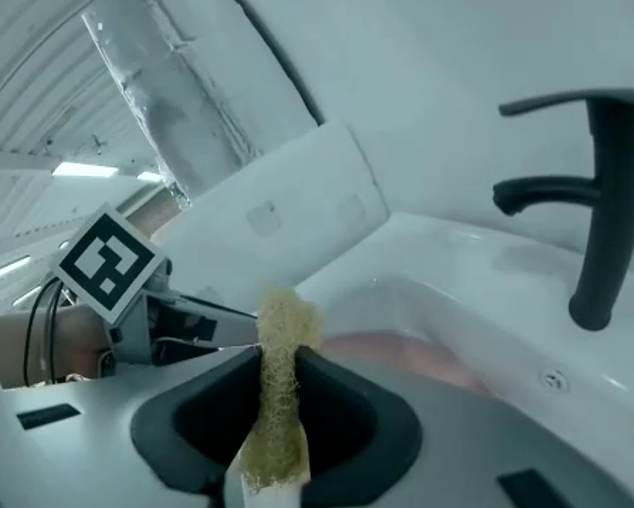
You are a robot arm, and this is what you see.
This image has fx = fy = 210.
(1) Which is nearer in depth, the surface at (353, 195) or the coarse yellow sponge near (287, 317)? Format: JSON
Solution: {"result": "coarse yellow sponge near (287, 317)"}
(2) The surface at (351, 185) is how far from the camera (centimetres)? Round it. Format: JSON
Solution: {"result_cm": 45}
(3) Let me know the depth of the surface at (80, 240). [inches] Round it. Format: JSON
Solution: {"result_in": 4}
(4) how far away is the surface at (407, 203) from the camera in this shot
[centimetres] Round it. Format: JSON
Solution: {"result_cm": 42}
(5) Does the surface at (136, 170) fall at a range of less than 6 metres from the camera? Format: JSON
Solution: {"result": true}
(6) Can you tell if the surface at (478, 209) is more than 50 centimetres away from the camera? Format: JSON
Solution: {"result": false}
